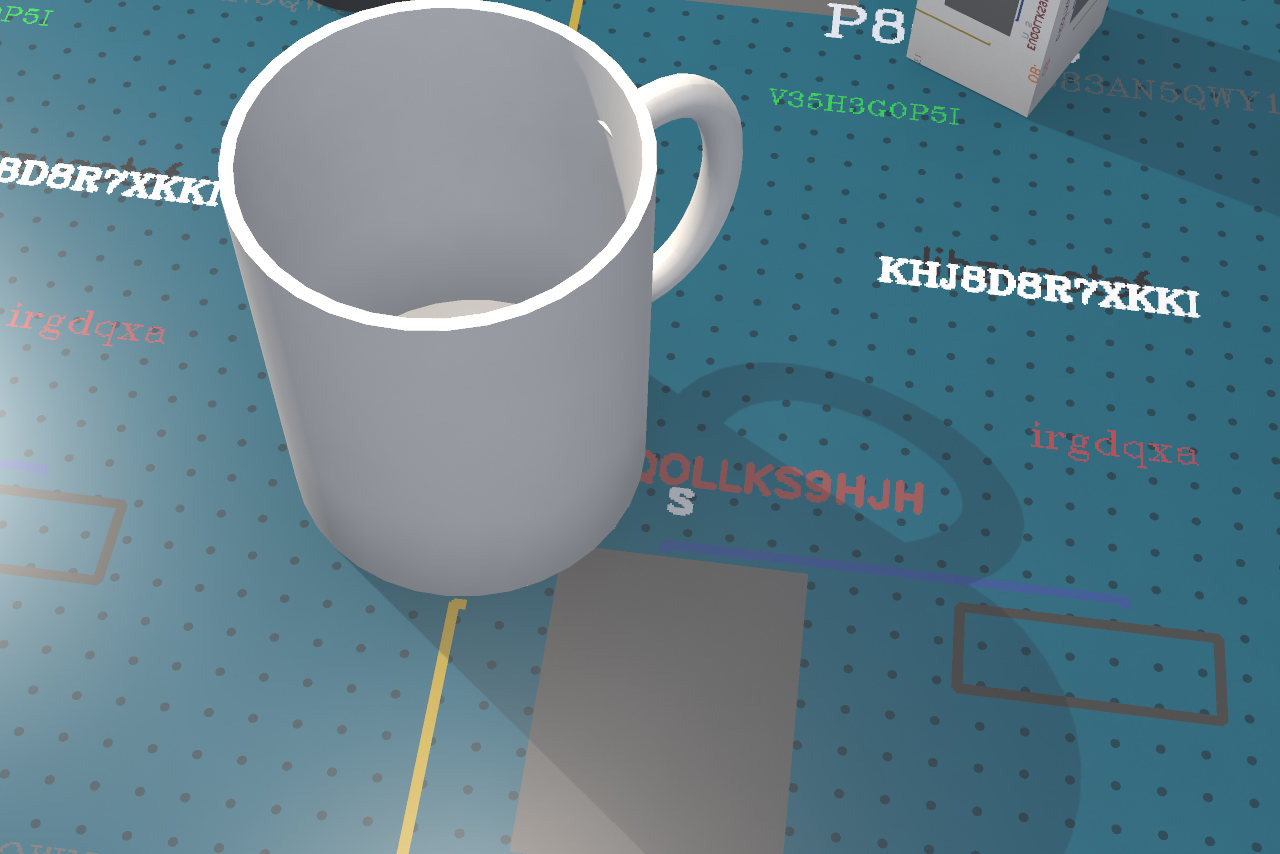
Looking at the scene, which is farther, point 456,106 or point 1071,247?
point 1071,247

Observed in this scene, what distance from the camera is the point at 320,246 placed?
17.46 inches

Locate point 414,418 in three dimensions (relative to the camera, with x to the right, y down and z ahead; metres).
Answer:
(-0.047, -0.002, 0.381)

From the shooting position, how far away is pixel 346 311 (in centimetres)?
35.6

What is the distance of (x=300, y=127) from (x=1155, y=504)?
232 mm

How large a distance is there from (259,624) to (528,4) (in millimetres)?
219

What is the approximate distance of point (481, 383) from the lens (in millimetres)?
372

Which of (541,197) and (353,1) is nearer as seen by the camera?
(541,197)

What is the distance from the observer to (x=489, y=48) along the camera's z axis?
1.348 feet

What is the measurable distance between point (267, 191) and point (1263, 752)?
0.867 feet

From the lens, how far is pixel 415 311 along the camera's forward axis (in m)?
0.49

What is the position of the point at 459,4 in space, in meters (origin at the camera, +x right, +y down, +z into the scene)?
(-0.040, -0.093, 0.402)

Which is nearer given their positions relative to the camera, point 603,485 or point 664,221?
point 603,485

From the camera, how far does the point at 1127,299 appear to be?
1.643ft

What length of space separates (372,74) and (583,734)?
0.16 meters

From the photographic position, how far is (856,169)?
0.52 metres

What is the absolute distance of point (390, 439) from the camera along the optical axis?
390 millimetres

